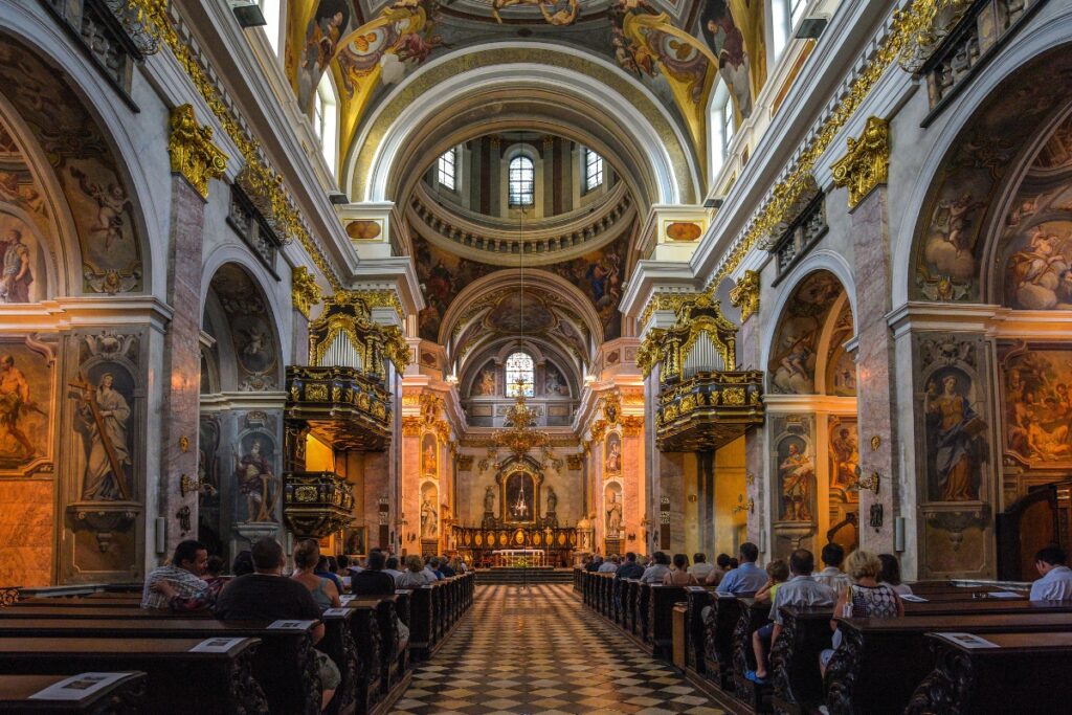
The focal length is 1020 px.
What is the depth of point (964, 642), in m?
3.98
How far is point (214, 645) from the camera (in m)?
4.08
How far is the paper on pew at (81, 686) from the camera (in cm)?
293.8
